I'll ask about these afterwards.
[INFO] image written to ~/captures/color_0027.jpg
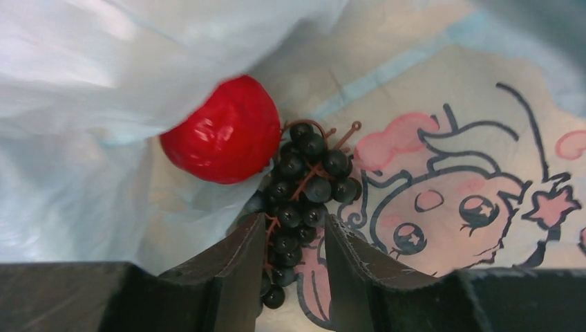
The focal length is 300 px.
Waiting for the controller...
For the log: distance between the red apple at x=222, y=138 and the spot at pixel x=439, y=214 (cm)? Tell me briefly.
roughly 16.7 cm

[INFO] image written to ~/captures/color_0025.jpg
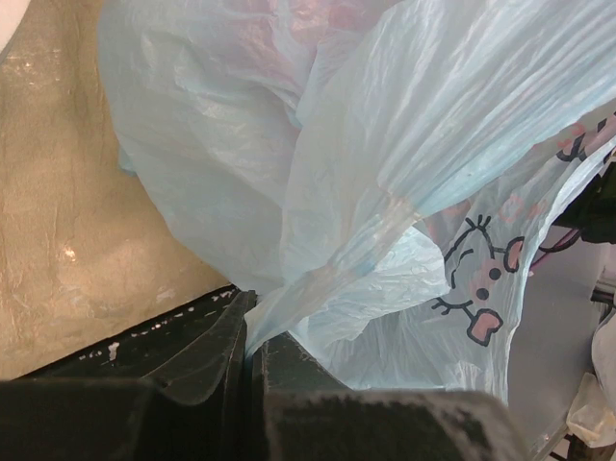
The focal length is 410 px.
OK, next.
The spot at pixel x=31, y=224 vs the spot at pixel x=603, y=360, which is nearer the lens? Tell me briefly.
That would be the spot at pixel x=31, y=224.

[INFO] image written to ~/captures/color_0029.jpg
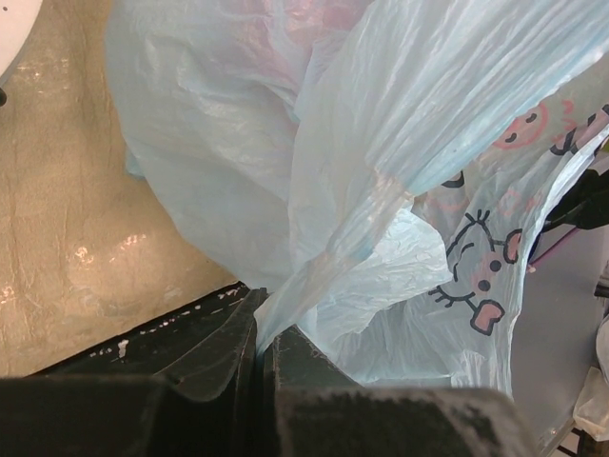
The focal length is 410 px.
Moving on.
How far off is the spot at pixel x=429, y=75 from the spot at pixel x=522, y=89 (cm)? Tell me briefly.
Best guess: 2.1 cm.

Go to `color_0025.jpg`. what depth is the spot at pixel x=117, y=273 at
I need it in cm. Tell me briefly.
Maybe 23.0 cm.

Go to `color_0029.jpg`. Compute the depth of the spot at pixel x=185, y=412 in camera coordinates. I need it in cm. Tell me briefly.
The camera is 4.0 cm from the spot at pixel x=185, y=412.

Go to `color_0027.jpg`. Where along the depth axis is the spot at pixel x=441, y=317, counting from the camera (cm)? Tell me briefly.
About 3.7 cm.

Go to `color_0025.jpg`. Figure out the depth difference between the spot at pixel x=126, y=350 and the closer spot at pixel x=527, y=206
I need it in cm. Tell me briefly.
by 4.2 cm

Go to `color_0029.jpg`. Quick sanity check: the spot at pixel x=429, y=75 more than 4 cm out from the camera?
Yes

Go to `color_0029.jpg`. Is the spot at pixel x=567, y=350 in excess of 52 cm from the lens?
Yes

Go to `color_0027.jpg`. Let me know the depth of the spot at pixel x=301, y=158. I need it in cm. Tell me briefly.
Roughly 18.8 cm from the viewpoint.

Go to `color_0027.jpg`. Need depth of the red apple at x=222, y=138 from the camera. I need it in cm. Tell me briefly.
Maybe 14.8 cm.

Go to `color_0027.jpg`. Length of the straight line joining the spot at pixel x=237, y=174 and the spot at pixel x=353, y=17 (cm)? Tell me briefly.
approx 14.0 cm

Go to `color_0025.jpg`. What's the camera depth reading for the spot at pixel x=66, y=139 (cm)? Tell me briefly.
That's 19.9 cm.

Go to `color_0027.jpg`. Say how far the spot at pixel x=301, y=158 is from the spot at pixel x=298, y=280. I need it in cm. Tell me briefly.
That's roughly 10.6 cm.

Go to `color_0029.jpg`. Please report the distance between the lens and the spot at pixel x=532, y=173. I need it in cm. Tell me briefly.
It's roughly 19.7 cm from the lens.

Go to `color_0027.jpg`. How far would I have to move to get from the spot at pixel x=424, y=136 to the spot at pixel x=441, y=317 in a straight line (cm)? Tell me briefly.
Straight line: 19.8 cm.

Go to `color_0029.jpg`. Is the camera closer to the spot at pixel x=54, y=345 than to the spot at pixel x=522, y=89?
No

